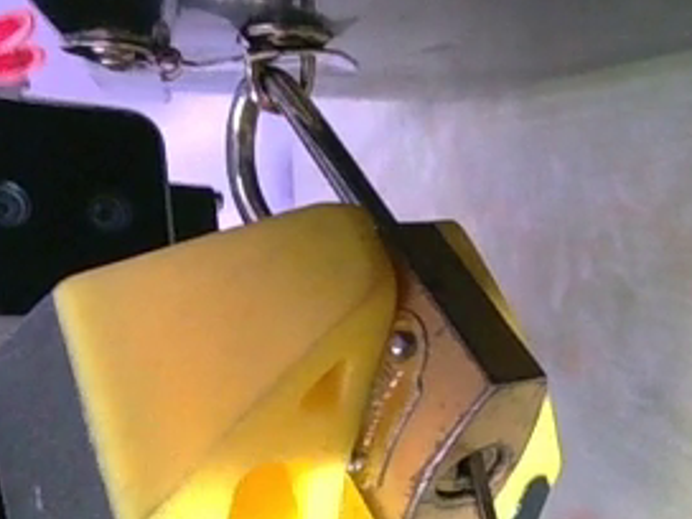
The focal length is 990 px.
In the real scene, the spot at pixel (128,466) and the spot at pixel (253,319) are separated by 1.9 cm, point to point.
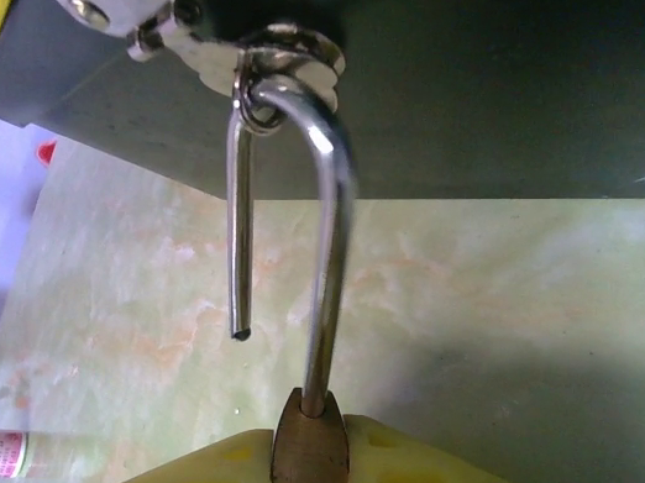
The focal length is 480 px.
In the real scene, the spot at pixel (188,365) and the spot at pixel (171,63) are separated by 12.2 cm, point to point.
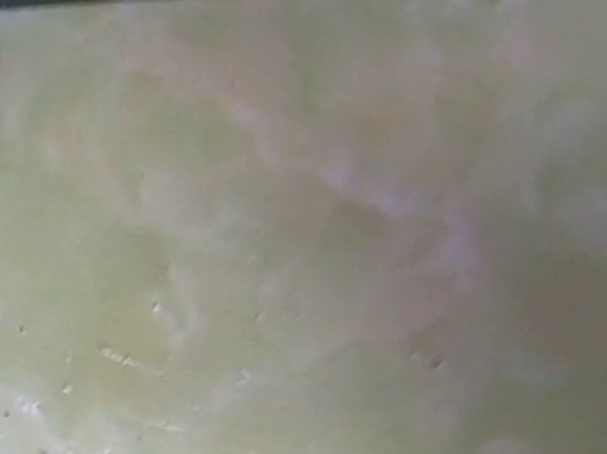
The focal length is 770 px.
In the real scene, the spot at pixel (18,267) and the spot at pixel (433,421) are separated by 10.5 cm, point to point.
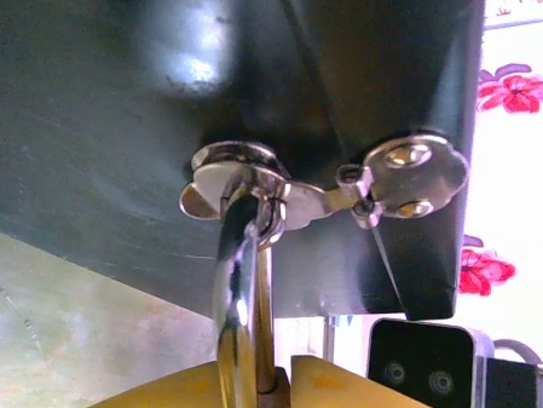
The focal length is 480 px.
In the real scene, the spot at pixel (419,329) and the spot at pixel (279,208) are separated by 13.4 cm, point to point.
